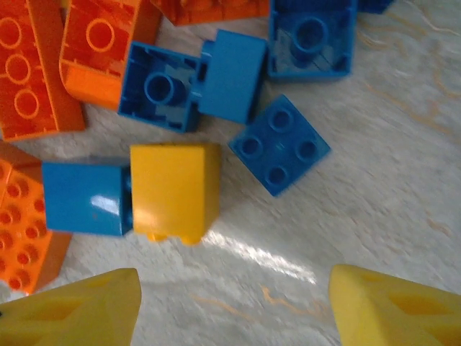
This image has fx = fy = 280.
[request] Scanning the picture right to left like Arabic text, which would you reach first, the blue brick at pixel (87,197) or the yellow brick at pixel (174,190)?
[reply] The yellow brick.
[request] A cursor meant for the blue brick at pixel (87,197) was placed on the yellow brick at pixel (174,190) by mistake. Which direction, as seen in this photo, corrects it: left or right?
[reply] Left.
